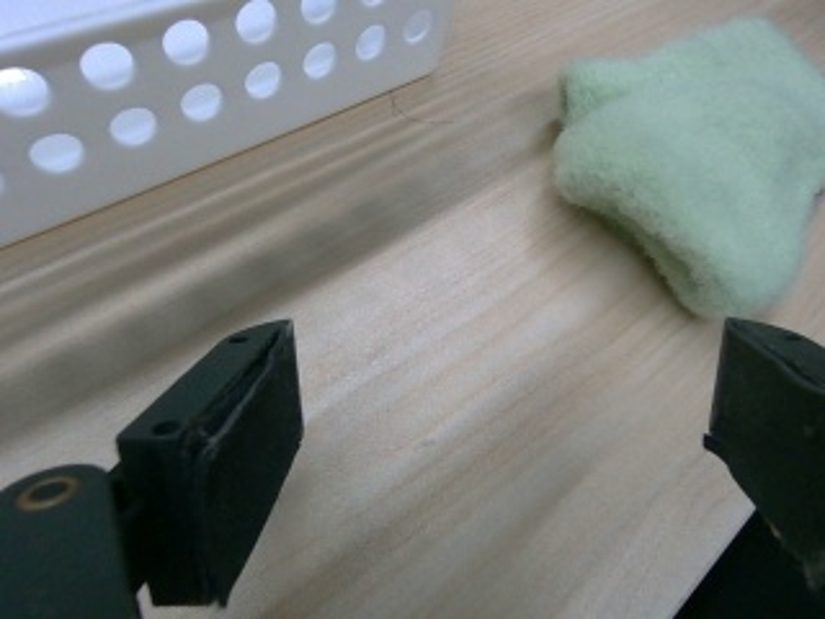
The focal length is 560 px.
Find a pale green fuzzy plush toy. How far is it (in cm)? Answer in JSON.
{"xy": [712, 130], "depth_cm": 14.6}
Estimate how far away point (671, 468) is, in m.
0.127
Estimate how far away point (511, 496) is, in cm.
11.7
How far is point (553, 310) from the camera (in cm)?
14.1
